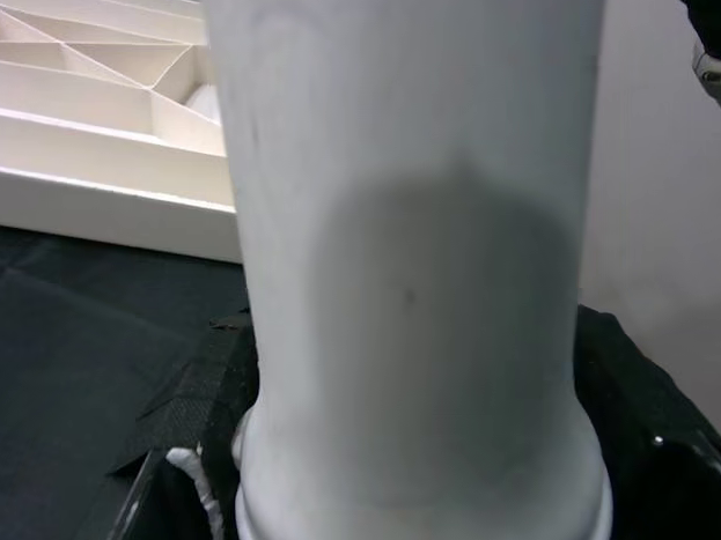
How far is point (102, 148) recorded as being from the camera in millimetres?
243

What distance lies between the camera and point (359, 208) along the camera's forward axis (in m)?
0.049

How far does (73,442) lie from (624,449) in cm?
17.6

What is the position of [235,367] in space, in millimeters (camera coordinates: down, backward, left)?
(15, -71, 19)

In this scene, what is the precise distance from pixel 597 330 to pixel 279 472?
0.053 meters

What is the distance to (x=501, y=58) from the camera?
46mm

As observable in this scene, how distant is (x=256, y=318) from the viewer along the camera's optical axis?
6.1 centimetres

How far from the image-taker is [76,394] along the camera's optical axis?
0.181 m

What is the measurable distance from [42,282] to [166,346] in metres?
0.070

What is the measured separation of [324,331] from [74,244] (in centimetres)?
23.2

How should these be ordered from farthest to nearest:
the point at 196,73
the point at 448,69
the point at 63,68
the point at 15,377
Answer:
the point at 196,73 → the point at 63,68 → the point at 15,377 → the point at 448,69

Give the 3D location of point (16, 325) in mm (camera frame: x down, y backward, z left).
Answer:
(23, -199, 145)

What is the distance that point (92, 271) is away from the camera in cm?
22.8

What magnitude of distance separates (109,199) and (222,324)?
0.179 meters

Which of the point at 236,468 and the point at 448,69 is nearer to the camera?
the point at 448,69

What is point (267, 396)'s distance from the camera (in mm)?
61

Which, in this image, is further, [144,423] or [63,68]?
[63,68]

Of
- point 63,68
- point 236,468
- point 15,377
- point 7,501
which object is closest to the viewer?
point 236,468

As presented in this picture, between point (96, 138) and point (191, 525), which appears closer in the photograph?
point (191, 525)

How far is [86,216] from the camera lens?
0.753 feet

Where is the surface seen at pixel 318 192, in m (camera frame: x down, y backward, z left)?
(-0.008, -0.051, 0.004)

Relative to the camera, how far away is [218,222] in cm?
23.5

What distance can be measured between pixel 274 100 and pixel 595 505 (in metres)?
0.063
